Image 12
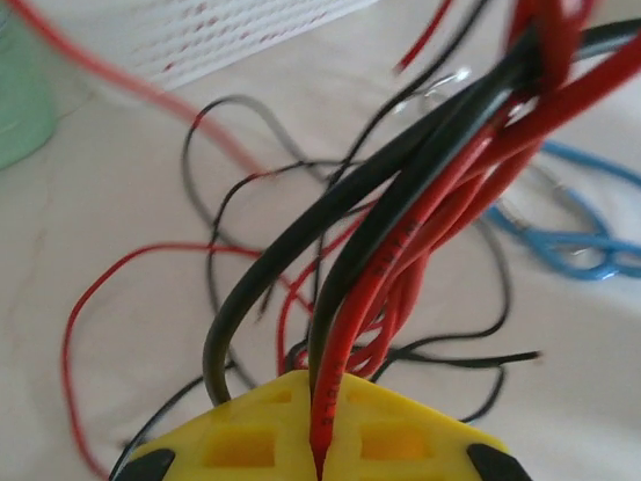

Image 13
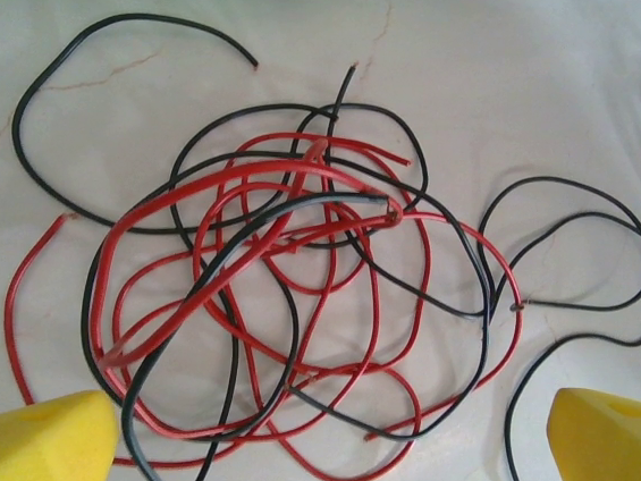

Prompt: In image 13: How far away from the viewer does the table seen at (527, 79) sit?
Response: Around 31.1 cm.

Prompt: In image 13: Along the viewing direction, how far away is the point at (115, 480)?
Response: Around 20.3 cm.

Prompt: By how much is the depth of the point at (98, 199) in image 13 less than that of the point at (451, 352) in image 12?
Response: 3.8 cm.

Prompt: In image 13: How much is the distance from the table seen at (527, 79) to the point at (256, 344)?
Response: Around 25.8 cm.

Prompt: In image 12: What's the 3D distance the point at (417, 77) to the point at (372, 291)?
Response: Around 35.5 cm.

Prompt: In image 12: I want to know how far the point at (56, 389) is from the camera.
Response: Around 21.8 cm.

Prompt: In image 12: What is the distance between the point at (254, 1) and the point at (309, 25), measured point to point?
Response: Around 9.2 cm.

